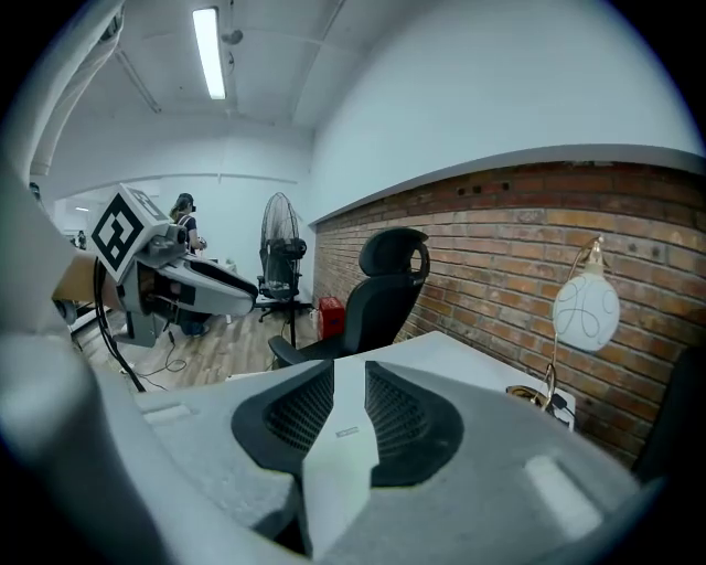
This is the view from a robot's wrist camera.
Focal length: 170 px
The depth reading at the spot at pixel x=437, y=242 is 727 millimeters.
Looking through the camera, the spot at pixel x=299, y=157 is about 2328 millimeters away.
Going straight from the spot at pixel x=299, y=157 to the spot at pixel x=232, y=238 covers 1683 millimeters.
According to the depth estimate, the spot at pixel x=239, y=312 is 156 millimeters from the camera.
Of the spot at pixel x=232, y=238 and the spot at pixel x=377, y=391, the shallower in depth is the spot at pixel x=377, y=391.
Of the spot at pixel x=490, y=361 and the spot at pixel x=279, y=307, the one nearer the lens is the spot at pixel x=490, y=361.
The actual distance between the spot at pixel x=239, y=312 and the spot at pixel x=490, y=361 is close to 712 millimeters.
